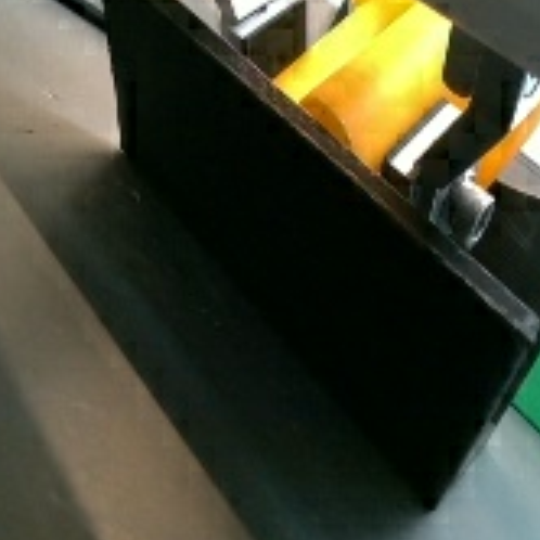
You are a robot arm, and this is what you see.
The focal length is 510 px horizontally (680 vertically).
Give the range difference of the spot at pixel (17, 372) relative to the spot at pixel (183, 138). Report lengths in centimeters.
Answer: -6.4 cm.
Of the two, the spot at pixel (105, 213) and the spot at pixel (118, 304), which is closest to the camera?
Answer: The spot at pixel (118, 304).
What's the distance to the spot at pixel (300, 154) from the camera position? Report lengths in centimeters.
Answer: 9.8 cm.
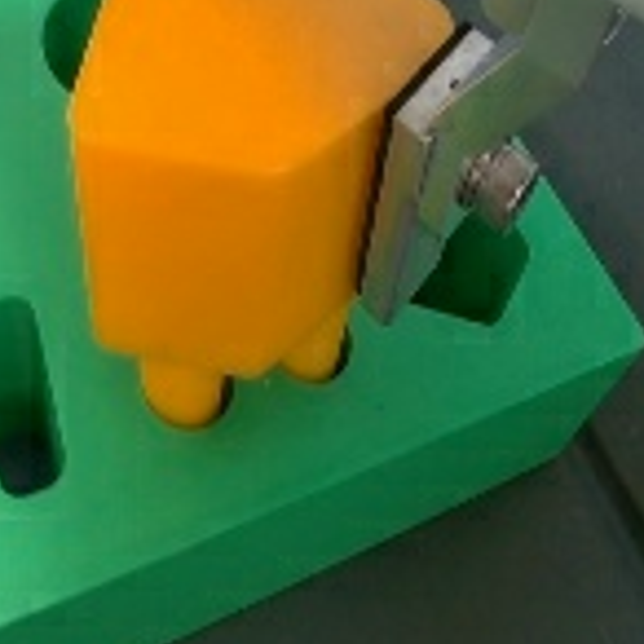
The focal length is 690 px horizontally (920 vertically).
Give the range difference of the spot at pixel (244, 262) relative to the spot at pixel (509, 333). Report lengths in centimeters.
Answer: -7.6 cm.
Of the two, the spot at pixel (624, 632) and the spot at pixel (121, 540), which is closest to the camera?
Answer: The spot at pixel (121, 540).
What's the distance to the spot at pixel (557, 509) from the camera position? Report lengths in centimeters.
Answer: 22.6 cm.
